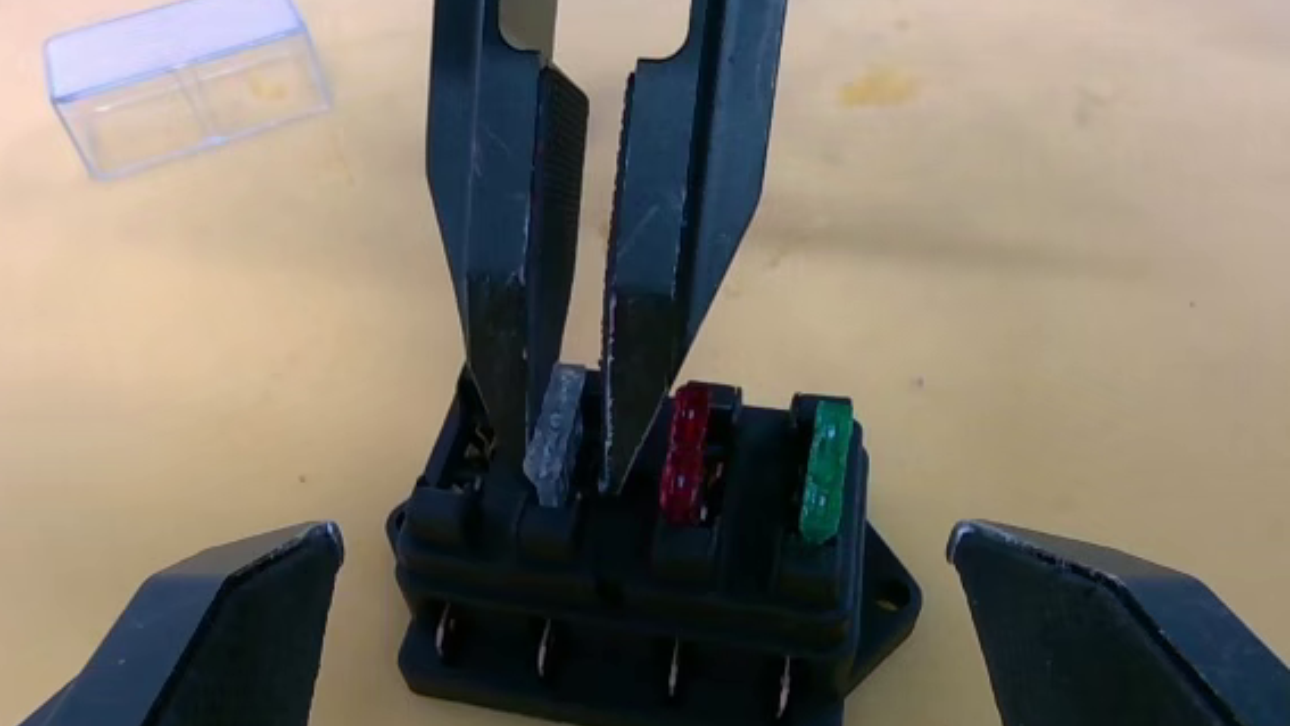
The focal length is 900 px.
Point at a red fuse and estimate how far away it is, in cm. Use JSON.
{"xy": [685, 465], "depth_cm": 11.2}
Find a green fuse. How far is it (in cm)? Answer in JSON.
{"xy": [822, 504], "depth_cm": 10.8}
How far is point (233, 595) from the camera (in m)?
0.073
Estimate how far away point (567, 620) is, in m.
0.120
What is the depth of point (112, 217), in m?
0.220
